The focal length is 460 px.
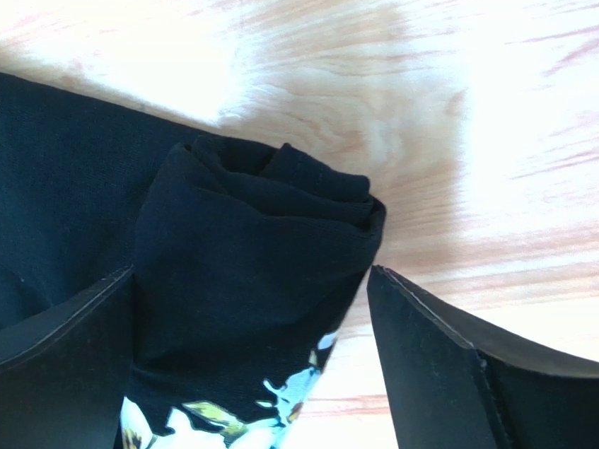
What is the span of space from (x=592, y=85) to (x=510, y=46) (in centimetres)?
2.6

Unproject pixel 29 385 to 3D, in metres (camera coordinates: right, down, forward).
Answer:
(-0.046, 0.027, 0.073)

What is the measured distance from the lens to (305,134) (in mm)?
154

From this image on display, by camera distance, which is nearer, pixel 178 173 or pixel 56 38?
pixel 178 173

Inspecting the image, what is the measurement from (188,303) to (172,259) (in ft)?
0.046

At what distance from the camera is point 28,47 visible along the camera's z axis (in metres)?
0.156

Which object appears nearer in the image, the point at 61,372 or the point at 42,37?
the point at 61,372

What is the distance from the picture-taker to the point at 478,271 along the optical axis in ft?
0.532

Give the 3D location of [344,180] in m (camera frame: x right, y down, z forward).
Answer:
(0.014, -0.014, 0.147)

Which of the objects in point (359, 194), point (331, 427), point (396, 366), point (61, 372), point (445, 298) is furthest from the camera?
point (331, 427)

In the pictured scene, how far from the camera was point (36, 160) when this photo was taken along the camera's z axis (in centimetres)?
16.0

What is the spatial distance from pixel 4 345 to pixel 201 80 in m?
0.104

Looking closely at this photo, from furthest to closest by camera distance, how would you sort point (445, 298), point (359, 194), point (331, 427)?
point (331, 427), point (445, 298), point (359, 194)

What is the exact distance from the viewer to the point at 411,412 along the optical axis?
112 mm

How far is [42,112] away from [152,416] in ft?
0.373

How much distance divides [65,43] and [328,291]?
0.412 ft

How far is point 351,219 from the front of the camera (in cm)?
14.2

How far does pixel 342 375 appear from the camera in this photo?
0.611ft

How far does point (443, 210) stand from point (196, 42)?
0.099 metres

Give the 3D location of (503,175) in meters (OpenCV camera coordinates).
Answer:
(0.064, -0.015, 0.150)

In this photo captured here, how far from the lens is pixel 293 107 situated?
0.496 feet

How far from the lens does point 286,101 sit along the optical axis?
15.1 centimetres

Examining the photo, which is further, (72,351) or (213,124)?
(213,124)
